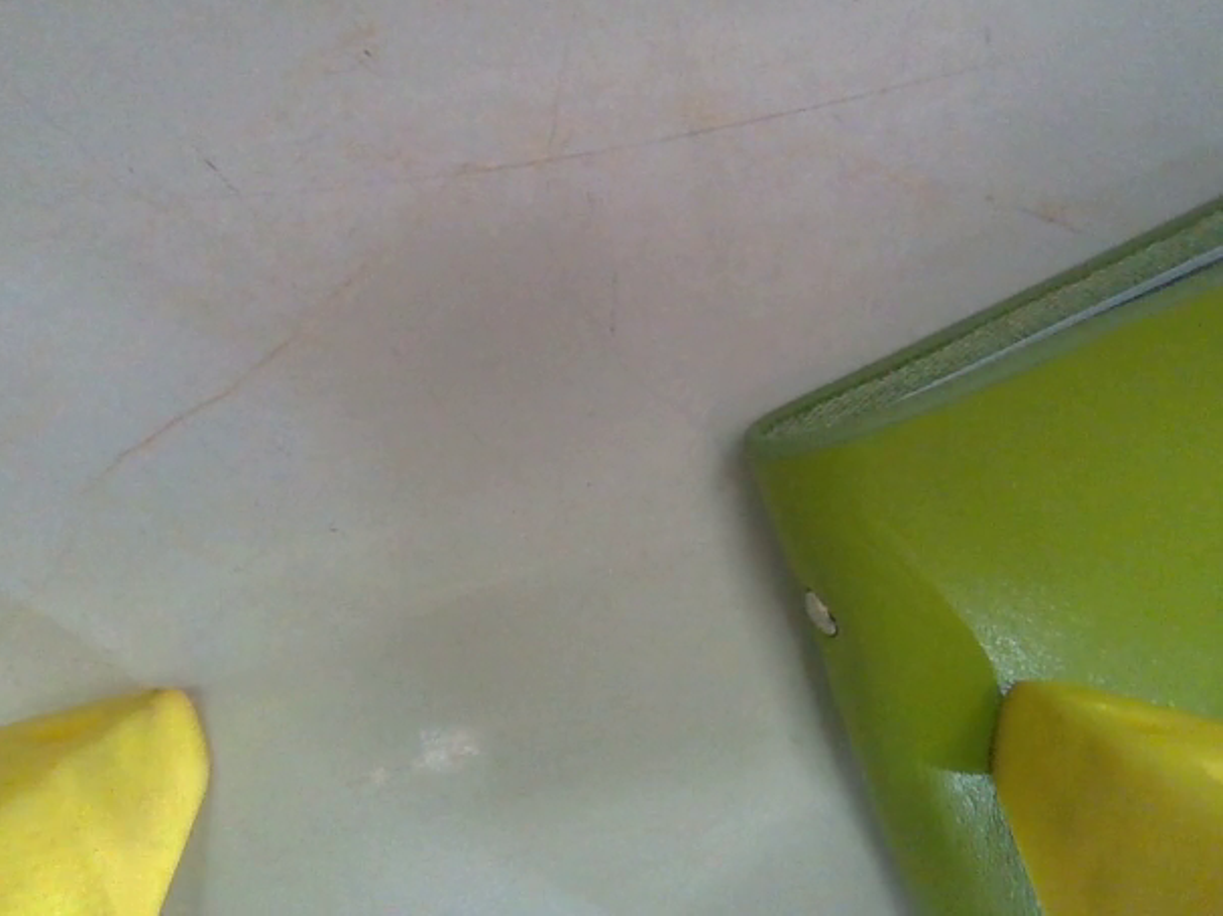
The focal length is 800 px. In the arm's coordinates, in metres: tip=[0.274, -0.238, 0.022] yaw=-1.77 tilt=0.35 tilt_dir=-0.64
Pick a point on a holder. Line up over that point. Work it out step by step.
Holder: at (1062, 533)
Going straight down, the gripper lands at: (583, 700)
Gap right in the image ≈ 0.053 m
Gap up in the image ≈ 0.023 m
Image right, in the arm's axes = (cos(yaw), sin(yaw)) = (cos(-1.77), sin(-1.77)) = (-0.198, -0.980)
Image up, in the arm's axes = (-sin(yaw), cos(yaw)) = (0.980, -0.198)
Move = gap right × image right + gap up × image up = 0.053 × (-0.198, -0.980) + 0.023 × (0.980, -0.198) = (0.012, -0.056) m
New position = tip + move = (0.274, -0.238) + (0.012, -0.056) = (0.286, -0.294) m
Distance to move = √(0.012² + (-0.056)²) = 0.057 m
Lined up to begin with (within 0.02 m)? 0.057 ≥ 0.02, so no
